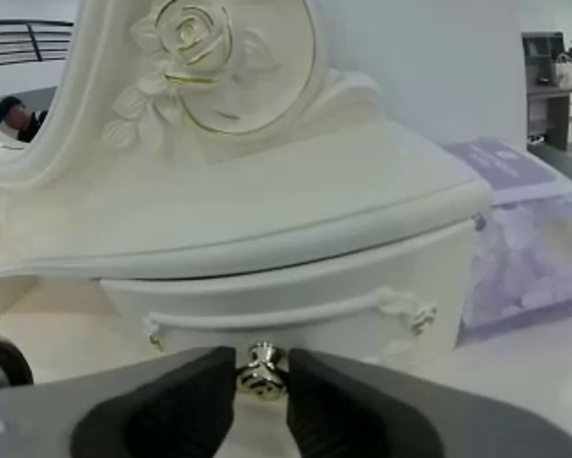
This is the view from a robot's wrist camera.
Q1. Which is further into the scene, the point at [210, 228] or the point at [314, 96]?
A1. point at [314, 96]

Q2. Verify: the drawer at [282, 300] has smaller depth from the camera than the point at [18, 208]. Return a boolean.
A2. true

Q3. Under 20 cm from the camera, the point at [178, 335]? Return a boolean.
A3. true

Q4. From the camera, how far is the point at [83, 110]? In centimeters, please. No need to be exact. Just the number.
A4. 19

